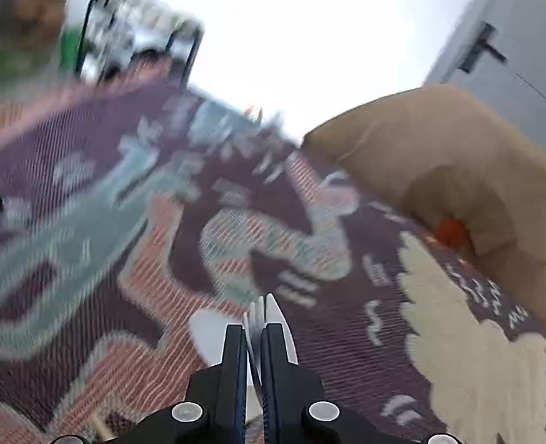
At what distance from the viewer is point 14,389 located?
0.495 feet

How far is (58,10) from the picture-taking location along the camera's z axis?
1875 millimetres

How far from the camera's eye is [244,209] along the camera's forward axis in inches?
13.32

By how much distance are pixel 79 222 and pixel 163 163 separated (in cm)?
11.2

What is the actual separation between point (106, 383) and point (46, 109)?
0.926 ft

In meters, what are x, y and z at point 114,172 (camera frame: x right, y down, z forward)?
(-0.133, -0.043, 0.305)

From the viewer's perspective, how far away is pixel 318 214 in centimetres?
38.4

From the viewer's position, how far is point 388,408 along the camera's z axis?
0.241m

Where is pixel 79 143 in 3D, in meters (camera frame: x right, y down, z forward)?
(-0.173, -0.073, 0.312)

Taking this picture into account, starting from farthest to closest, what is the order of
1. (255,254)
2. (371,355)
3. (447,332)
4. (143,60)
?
(143,60), (447,332), (255,254), (371,355)

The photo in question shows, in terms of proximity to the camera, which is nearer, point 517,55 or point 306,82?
point 517,55

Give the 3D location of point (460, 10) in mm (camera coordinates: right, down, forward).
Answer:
(747, -834, 1223)

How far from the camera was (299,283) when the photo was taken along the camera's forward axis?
0.298 metres

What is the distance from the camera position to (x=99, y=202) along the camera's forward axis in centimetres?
27.2

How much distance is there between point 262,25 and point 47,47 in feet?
4.707

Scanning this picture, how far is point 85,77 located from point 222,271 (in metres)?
1.988

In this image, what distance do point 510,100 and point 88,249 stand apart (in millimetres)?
1608

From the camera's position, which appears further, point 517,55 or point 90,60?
point 90,60

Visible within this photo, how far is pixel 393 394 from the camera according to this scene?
25.2cm

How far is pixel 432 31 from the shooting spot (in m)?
1.314

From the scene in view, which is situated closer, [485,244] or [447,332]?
[447,332]

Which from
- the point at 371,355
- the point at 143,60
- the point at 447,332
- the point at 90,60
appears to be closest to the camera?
the point at 371,355

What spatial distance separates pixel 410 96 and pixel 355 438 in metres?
0.631
